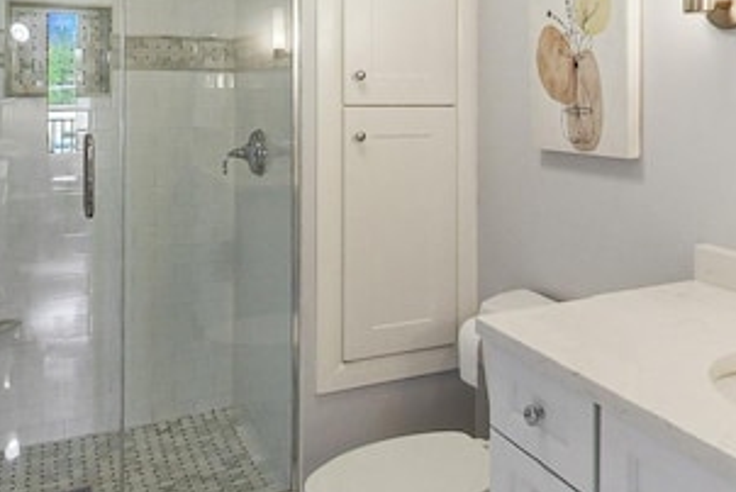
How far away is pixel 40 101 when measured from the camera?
2741 millimetres

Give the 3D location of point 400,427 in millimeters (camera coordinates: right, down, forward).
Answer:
(114, 580, 2652)

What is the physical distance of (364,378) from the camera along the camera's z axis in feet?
8.42

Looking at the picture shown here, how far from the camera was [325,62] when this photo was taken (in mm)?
2405

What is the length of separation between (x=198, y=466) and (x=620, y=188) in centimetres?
162

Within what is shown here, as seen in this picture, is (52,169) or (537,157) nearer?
(537,157)

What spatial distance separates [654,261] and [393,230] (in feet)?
2.90

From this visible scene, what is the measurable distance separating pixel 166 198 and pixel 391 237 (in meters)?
0.85

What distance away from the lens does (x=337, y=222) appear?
248 centimetres

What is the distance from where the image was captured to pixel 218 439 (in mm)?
2874

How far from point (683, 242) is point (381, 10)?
1.17 meters

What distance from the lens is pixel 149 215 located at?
2.90 metres

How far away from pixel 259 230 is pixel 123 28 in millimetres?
804

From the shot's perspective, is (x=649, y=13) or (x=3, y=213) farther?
(x=3, y=213)

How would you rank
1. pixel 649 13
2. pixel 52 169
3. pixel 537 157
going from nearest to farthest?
pixel 649 13
pixel 537 157
pixel 52 169

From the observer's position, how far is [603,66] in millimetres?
1978

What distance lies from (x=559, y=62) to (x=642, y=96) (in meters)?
0.31

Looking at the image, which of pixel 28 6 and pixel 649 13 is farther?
pixel 28 6

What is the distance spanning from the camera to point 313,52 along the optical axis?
2.39 metres

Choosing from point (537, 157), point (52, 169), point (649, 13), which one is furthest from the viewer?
point (52, 169)

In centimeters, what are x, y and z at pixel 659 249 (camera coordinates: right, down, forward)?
(69, 1, 189)

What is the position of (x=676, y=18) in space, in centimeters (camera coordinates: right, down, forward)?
(70, -52, 178)

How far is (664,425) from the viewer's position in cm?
101
